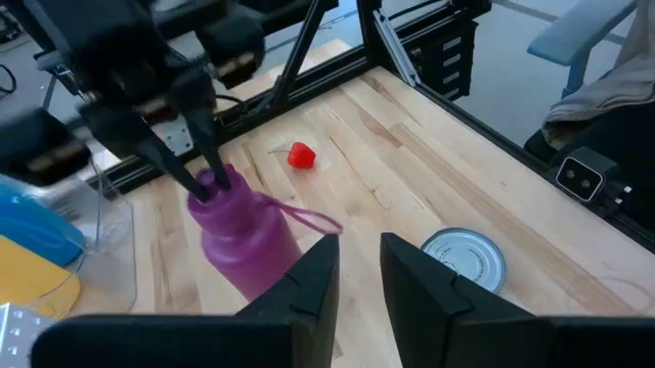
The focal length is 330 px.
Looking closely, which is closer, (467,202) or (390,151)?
(467,202)

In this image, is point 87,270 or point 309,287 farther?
point 87,270

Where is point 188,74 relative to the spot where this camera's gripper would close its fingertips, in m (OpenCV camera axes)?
(-0.108, -0.097, 0.119)

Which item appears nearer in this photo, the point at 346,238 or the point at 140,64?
the point at 140,64

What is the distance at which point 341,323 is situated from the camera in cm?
35.8

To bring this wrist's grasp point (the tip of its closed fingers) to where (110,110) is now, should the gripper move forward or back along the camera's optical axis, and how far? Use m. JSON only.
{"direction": "forward", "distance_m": 0.100}

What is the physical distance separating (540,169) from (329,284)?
444 millimetres

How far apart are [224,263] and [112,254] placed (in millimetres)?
364

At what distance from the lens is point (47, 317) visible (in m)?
0.36

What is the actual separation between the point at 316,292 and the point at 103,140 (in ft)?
0.67

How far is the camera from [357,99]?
0.61m

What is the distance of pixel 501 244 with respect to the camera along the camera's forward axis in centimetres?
37.1

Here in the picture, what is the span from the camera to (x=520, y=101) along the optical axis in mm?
1484

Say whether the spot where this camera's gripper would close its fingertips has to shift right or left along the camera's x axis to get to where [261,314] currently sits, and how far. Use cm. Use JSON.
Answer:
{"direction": "left", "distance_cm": 2.2}

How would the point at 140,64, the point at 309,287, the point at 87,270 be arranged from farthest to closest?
the point at 87,270
the point at 140,64
the point at 309,287

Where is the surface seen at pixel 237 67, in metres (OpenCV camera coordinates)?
(-0.074, -0.095, 0.264)

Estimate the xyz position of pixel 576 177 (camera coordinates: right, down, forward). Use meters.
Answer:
(0.273, -0.011, 0.364)

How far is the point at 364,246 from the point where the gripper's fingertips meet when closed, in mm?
308

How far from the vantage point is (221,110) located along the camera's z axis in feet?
2.17

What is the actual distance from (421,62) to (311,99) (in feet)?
0.84

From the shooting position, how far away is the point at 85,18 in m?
0.17

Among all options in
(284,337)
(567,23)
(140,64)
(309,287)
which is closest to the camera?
(284,337)

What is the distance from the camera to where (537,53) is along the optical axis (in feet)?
2.25

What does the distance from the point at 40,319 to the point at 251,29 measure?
14.55 inches

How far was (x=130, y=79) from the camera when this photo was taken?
0.705ft

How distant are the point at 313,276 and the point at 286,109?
23.37 inches

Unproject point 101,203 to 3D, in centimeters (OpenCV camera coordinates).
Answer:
(-34.0, 2.5, 48.8)
